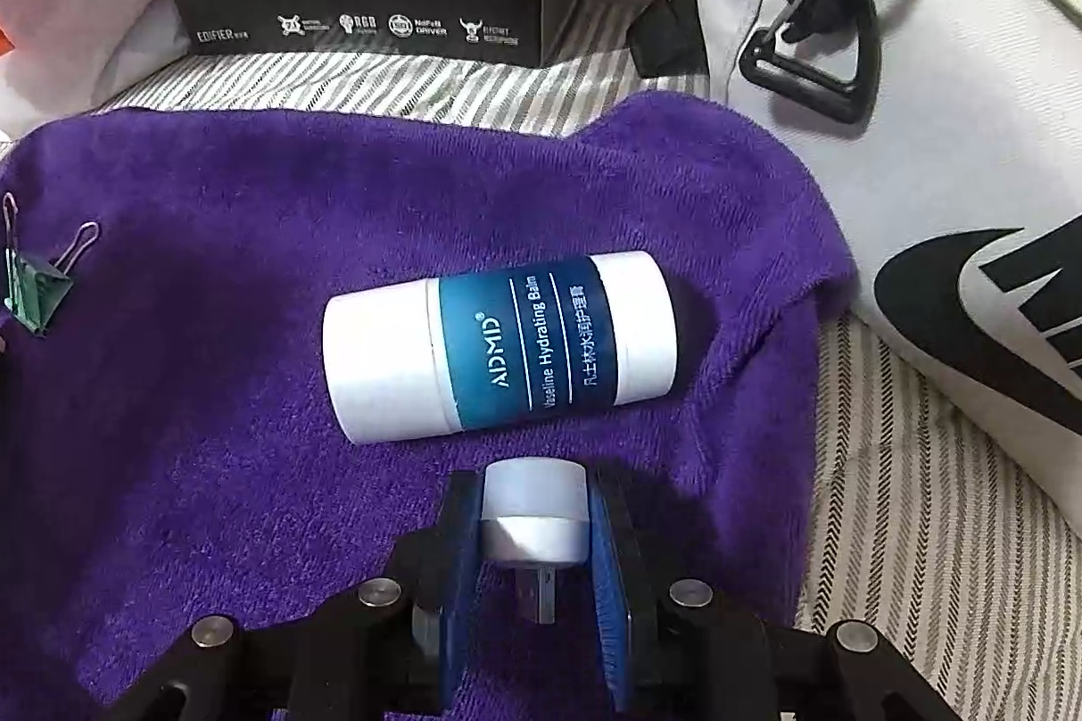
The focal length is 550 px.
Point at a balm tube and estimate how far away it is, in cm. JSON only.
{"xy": [551, 339], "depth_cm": 11.2}
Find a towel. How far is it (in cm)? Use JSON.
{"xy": [155, 468], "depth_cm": 13.0}
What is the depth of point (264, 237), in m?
0.166
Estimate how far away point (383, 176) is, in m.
0.152
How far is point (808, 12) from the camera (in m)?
0.095
